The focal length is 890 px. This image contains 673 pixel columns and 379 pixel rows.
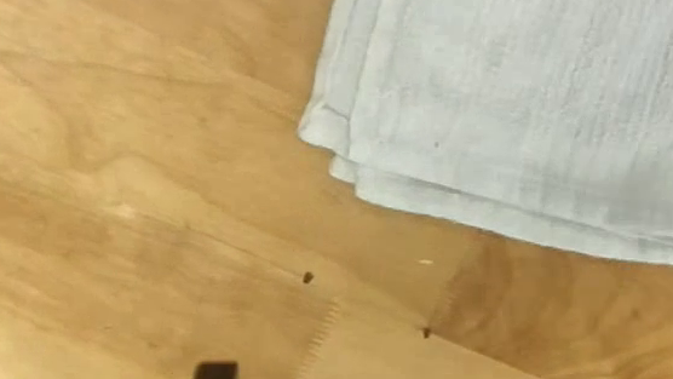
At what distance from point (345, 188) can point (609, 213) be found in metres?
0.119

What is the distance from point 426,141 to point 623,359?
0.158 meters

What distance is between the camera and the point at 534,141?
0.399 m

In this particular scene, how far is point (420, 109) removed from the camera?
0.390m

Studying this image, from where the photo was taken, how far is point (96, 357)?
0.430 m

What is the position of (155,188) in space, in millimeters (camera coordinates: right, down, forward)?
(-84, 0, 409)

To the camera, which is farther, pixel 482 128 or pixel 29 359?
pixel 29 359

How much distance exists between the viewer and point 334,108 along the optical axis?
15.54 inches

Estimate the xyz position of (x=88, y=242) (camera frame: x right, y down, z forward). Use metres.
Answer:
(-0.117, 0.025, 0.414)

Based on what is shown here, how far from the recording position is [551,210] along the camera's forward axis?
1.330 feet

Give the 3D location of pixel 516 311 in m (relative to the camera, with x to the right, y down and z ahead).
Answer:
(0.088, 0.060, 0.434)

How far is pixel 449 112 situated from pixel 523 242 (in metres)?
0.078

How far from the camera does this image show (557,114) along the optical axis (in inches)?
15.70

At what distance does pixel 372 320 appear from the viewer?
0.432m

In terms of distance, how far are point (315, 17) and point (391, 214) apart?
0.316 feet

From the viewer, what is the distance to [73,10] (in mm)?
386

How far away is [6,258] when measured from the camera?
0.414 m

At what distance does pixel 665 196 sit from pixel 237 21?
0.667 ft

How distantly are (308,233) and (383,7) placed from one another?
10.8 cm

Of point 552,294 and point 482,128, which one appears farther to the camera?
point 552,294

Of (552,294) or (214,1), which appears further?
(552,294)
